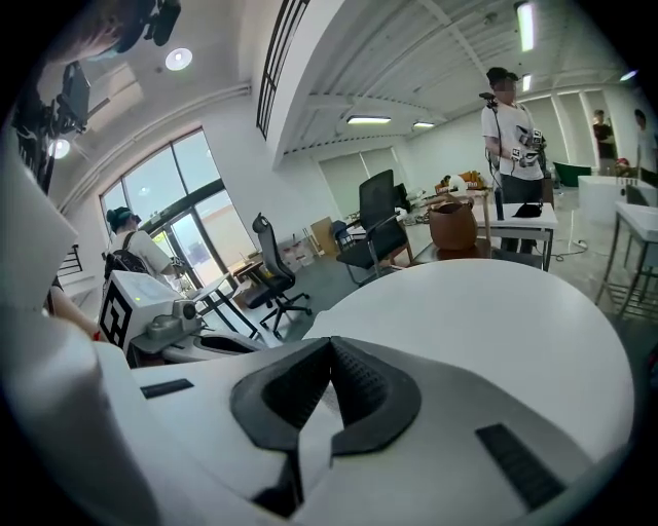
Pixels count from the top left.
Operator: Which is further into the scene, the spot at (286, 161) or the spot at (348, 171)?
Robot: the spot at (348, 171)
Operator: Tell me the distance from the camera to the spot at (305, 133).
Robot: 2.76 m
Operator: What's the camera depth reading for the spot at (392, 260)?
Robot: 1.70 m
Operator: Determine the distance from the spot at (260, 127) to the spot at (291, 239).
Robot: 2.98 m
Operator: Give me the depth of the spot at (192, 269).
Robot: 3.02 m
Operator: Distance of the spot at (291, 239) from the lens?
Robot: 3.50 m
